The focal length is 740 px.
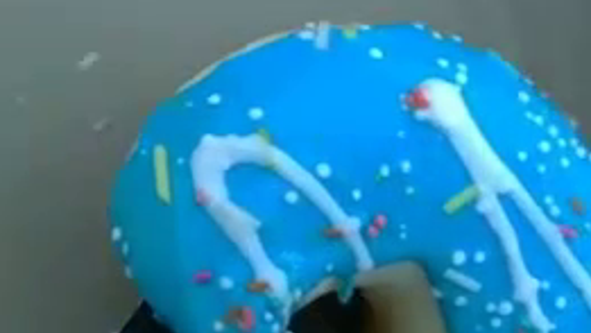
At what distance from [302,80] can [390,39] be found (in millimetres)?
12

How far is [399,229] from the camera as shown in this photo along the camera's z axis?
0.280 ft

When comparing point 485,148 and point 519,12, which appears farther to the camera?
point 519,12

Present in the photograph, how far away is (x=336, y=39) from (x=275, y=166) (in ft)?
0.057

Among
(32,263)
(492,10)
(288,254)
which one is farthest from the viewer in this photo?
(492,10)

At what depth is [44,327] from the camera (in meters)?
0.103

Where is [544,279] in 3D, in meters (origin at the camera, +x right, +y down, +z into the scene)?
(0.028, 0.013, 0.091)

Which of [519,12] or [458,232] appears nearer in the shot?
[458,232]

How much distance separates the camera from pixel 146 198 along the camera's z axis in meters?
0.081

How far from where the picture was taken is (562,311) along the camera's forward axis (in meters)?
0.093

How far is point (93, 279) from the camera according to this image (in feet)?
0.347

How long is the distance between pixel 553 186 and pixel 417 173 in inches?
0.69

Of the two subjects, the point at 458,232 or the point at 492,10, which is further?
the point at 492,10

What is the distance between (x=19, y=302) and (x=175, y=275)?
3.7cm

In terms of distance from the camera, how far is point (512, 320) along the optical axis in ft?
0.300

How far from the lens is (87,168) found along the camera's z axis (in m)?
0.105

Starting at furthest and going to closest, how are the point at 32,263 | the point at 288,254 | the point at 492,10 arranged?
the point at 492,10 → the point at 32,263 → the point at 288,254

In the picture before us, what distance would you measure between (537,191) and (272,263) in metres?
0.032

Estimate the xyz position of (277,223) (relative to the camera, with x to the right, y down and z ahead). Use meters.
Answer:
(-0.002, 0.006, 0.079)

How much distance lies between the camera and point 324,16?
0.120 meters

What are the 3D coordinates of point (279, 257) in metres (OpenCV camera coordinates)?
(-0.002, 0.010, 0.079)

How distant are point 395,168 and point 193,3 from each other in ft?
0.148

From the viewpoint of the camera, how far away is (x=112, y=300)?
10.7 centimetres
